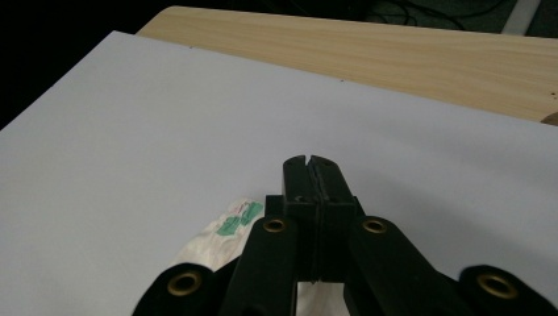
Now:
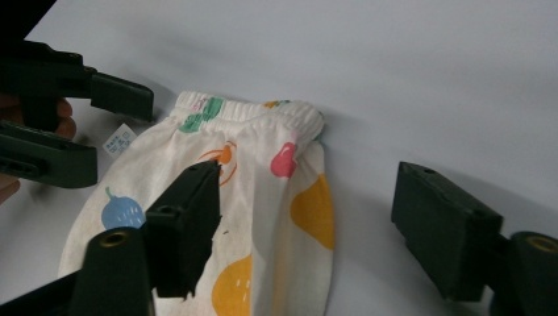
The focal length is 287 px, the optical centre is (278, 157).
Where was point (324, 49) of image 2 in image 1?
[391, 174]
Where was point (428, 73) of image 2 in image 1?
[514, 222]
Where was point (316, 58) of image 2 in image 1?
[383, 183]
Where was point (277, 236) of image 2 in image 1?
out of view
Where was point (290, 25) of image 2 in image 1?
[347, 140]
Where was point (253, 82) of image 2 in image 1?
hidden
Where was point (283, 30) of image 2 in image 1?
[341, 144]
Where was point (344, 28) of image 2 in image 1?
[409, 153]
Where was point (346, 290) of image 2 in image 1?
out of view
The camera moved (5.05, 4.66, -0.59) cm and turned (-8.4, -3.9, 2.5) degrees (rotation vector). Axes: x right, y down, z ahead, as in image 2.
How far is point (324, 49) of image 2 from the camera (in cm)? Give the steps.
Same point in image 1: (391, 174)
Lens distortion: small
Corrected for the turn = (391, 174) rotated by (8.4, 3.9, -2.5) degrees = (414, 126)
Disparity in x = 414 − 324 = 90 px
Pixels from centre = 414 − 278 = 136 px
Depth = (focal length × move right − pixels from centre × move ahead) ÷ disparity = (287 × 5.05 − 136 × (-0.59)) ÷ 90 = (1449.35 − (-80.24)) ÷ 90 = 1529.59 ÷ 90 = 17.0 cm
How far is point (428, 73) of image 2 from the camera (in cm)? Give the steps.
Same point in image 1: (514, 222)
Lens distortion: small
Corrected for the turn = (514, 222) rotated by (8.4, 3.9, -2.5) degrees = (545, 170)
Disparity in x = 545 − 428 = 117 px
Pixels from centre = 545 − 278 = 267 px
Depth = (focal length × move right − pixels from centre × move ahead) ÷ disparity = (287 × 5.05 − 267 × (-0.59)) ÷ 117 = (1449.35 − (-157.53)) ÷ 117 = 1606.88 ÷ 117 = 13.7 cm
